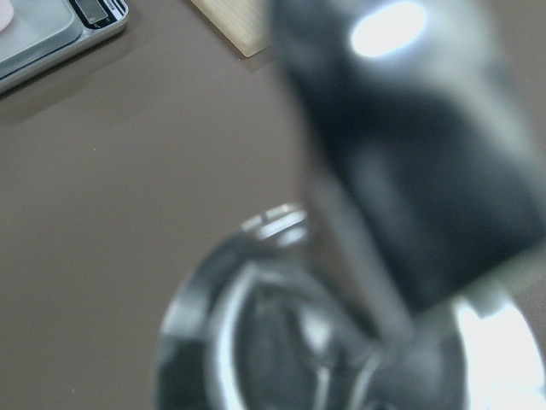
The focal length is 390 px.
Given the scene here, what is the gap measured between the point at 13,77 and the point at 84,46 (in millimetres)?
78

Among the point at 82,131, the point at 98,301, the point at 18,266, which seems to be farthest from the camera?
the point at 82,131

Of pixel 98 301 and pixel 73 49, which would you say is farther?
pixel 73 49

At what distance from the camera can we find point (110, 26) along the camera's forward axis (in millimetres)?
422

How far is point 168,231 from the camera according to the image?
324mm

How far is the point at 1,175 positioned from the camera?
370 mm

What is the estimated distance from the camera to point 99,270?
0.32 metres

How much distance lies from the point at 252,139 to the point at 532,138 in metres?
0.23

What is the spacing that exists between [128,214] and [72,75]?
19.3 cm

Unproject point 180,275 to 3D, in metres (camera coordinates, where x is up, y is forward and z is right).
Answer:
(-0.055, 0.305, -0.072)

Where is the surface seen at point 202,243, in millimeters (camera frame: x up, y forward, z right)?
(-32, 316, -57)

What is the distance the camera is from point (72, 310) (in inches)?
11.89

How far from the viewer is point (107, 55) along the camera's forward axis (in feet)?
1.41

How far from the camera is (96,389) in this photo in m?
0.27

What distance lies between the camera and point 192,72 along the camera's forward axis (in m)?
0.41

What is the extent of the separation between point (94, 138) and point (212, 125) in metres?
0.12

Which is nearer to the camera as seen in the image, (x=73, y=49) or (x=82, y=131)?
(x=82, y=131)

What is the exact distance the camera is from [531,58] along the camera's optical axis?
1.195ft

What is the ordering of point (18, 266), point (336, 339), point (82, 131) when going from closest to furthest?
point (336, 339), point (18, 266), point (82, 131)

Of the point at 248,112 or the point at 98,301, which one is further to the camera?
the point at 248,112

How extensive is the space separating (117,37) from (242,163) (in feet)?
0.77

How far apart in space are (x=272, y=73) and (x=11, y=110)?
274 millimetres

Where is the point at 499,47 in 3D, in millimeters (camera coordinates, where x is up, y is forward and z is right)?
(148, 371, 213)
